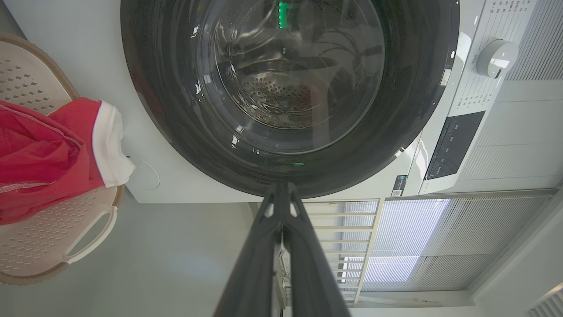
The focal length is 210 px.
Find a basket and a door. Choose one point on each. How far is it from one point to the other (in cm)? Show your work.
Basket: pixel (53, 215), depth ≈ 31.7 cm
Door: pixel (176, 131), depth ≈ 34.4 cm
Difference in the image plane ≈ 23.2 cm
Depth difference = 34.4 − 31.7 = 2.7 cm
Total distance = √(difference in the image plane² + depth difference²) = √(23.2² + 2.7²) = 23.4 cm
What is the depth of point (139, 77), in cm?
30.8
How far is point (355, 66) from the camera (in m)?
0.322
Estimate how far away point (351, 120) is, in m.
0.359
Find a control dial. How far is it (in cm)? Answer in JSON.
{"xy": [492, 57], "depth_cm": 29.3}
